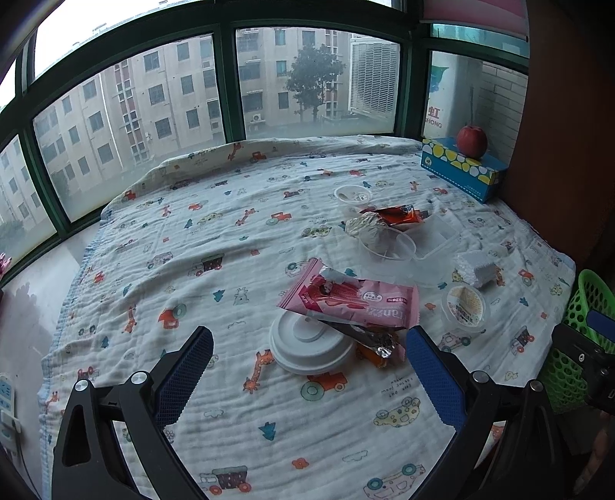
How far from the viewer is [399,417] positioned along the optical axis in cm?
17.5

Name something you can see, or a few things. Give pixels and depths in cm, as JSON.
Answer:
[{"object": "white cup lid", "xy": [307, 346], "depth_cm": 21.4}, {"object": "pink snack wrapper", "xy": [349, 300], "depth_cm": 22.7}]

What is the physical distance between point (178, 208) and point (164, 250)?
0.456 feet

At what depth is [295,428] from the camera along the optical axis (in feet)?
0.582

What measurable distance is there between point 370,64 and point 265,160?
1.643ft

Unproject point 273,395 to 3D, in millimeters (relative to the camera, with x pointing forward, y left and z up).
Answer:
(202, 32, -129)

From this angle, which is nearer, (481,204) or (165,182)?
(481,204)

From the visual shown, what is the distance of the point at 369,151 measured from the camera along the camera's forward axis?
0.640m

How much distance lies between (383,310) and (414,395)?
95mm

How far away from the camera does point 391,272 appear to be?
0.309 m

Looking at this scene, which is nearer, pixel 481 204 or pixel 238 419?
pixel 238 419

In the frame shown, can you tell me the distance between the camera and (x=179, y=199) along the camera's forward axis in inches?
19.02

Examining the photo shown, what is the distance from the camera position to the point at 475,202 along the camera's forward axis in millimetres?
441

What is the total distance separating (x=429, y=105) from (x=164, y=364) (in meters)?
1.239

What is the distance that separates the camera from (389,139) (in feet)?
2.267

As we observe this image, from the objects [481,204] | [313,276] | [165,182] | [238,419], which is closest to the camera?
[238,419]

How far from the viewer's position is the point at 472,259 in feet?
0.921

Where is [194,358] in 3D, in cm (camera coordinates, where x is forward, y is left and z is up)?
(8.7, 4.8, -4.1)
